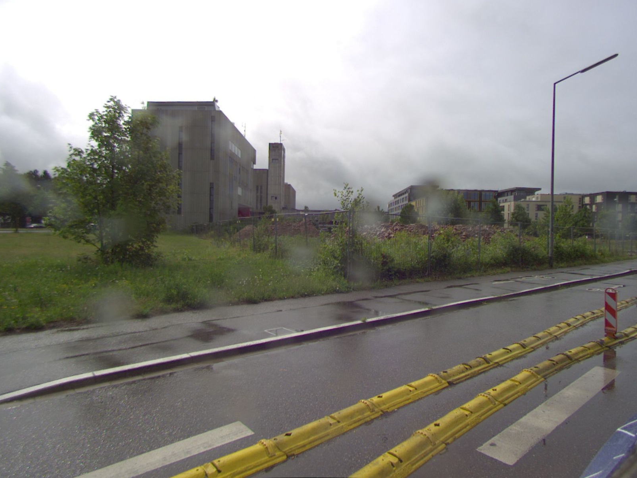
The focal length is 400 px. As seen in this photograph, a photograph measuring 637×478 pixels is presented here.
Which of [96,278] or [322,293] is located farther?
[96,278]

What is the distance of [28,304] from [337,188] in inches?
301

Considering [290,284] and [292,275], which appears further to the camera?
[292,275]

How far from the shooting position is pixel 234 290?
8.11 metres

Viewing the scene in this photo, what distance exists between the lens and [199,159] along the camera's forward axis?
76593 millimetres

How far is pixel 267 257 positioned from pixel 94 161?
6.52 meters

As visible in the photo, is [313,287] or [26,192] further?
[26,192]

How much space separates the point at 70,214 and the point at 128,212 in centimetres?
178

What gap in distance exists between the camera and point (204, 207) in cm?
7663

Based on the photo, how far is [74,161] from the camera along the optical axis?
11782 millimetres

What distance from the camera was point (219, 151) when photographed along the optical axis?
3016 inches

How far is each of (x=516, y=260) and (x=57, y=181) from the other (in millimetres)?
17800

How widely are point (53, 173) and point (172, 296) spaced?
8798 mm

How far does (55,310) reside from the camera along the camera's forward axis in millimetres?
5962

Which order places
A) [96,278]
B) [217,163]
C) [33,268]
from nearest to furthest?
1. [96,278]
2. [33,268]
3. [217,163]

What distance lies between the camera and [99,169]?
12.4 meters

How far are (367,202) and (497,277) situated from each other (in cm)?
562

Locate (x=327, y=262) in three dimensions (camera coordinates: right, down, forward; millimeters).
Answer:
(261, 648, 11206)

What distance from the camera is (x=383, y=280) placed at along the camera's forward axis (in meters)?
11.2

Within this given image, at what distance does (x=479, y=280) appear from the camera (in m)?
12.6

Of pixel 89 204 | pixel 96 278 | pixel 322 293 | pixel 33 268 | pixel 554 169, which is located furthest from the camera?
pixel 554 169

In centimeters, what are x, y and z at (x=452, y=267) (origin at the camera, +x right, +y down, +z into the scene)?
(460, 94, 1368)

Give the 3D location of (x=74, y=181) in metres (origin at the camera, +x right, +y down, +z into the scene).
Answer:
(-7.46, -1.67, 11.94)
